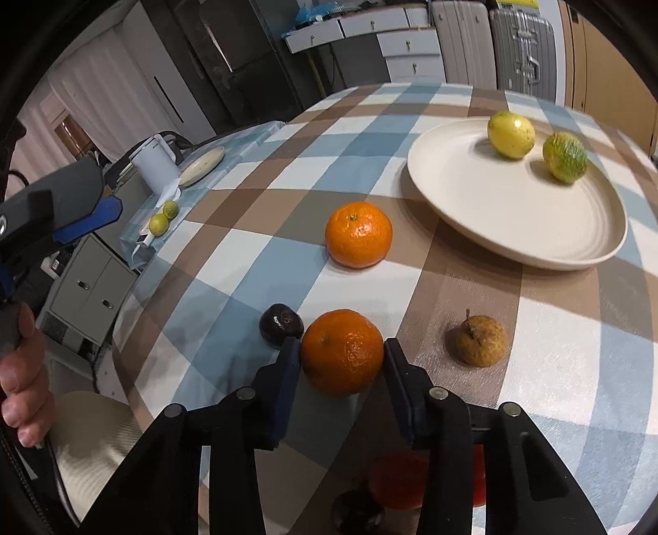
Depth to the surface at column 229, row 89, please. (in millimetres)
Roughly 1828 mm from the viewpoint.
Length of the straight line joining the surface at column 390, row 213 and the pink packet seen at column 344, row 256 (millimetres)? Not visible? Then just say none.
none
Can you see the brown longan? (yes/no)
Yes.
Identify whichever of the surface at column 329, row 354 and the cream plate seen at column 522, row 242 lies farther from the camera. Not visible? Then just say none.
The cream plate seen at column 522, row 242 is deeper.
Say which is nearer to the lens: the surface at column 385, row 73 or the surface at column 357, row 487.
The surface at column 357, row 487 is closer.
